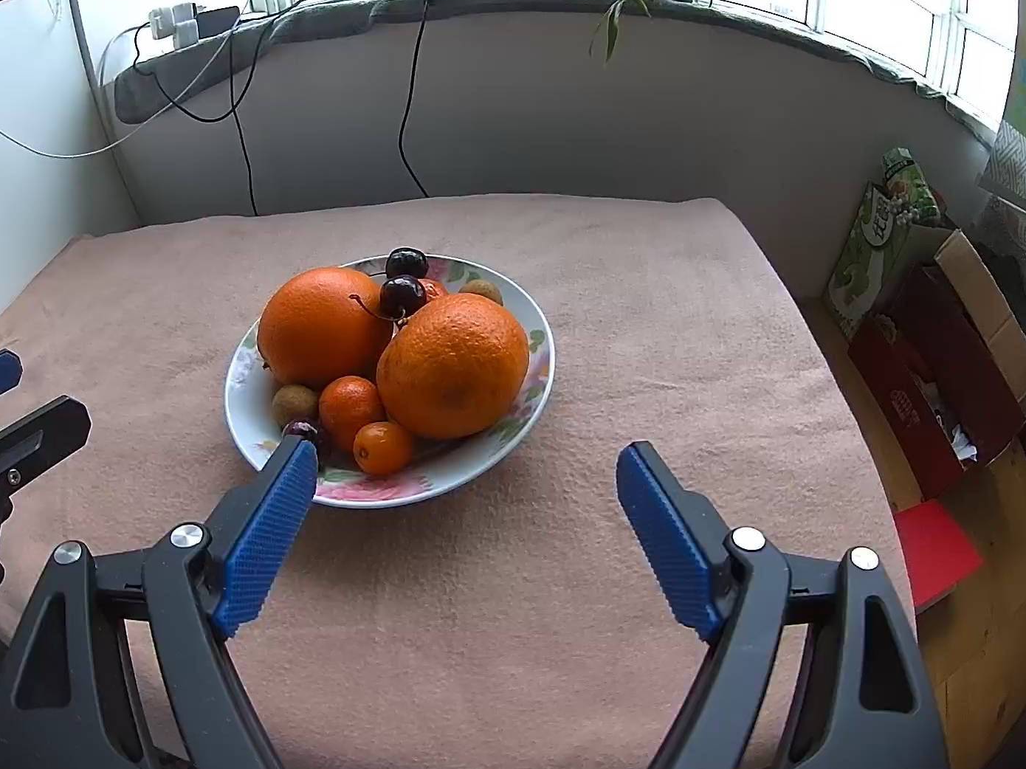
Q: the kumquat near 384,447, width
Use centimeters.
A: 2.7 centimeters.
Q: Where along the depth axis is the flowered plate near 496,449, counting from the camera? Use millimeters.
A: 190 millimeters.
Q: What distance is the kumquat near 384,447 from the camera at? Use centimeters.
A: 18.9 centimeters.
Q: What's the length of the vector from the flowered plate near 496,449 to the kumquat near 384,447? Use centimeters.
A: 4.8 centimeters.
